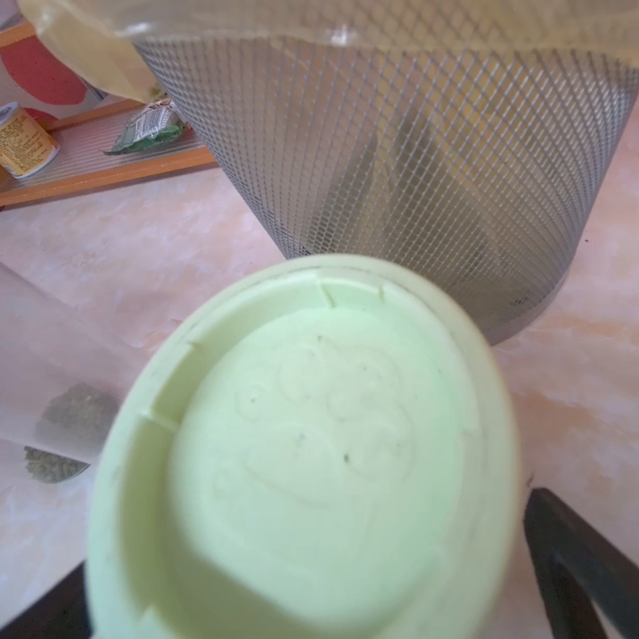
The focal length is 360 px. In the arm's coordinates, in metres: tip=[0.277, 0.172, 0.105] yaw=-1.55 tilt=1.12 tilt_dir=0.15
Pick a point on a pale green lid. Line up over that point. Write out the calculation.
Pale green lid: pixel (305, 500)
Spot straight below the gripper: (351, 512)
Gap right in the picture ≈ 0.000 m
Gap up in the picture ≈ -0.003 m
Picture right, in the arm's axes = (cos(yaw), sin(yaw)) = (cos(-1.55), sin(-1.55)) = (0.021, -1.000)
Picture up, in the arm's axes = (-sin(yaw), cos(yaw)) = (1.000, 0.021)
Move = gap right × picture right + gap up × picture up = 0.000 × (0.021, -1.000) + (-0.003) × (1.000, 0.021) = (-0.003, 0.000) m
Target = tip + move = (0.277, 0.172) + (-0.003, 0.000) = (0.274, 0.172) m
Distance to move = √((-0.003)² + 0.000²) = 0.003 m
Lined up before moving (within 0.02 m)? 0.003 < 0.02, so yes
